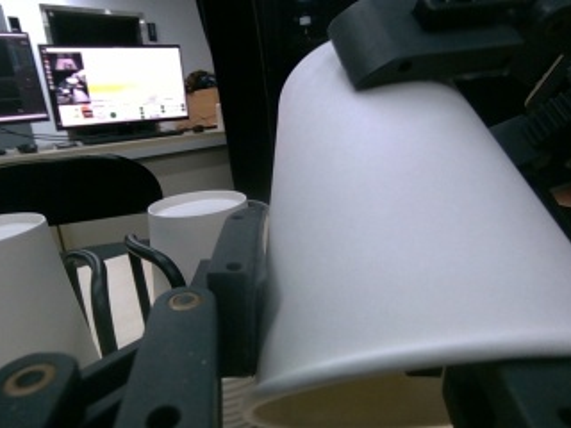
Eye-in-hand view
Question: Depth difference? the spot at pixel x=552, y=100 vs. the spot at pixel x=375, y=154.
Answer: 6.4cm

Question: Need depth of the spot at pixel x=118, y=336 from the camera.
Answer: 35.3cm

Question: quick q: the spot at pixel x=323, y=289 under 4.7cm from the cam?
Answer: no

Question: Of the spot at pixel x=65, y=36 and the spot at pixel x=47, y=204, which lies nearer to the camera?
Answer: the spot at pixel x=47, y=204

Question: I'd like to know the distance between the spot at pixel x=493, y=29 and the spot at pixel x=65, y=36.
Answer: 210.7cm

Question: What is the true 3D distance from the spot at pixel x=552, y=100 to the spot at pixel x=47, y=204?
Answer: 102.3cm

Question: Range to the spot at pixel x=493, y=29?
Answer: 8.5cm

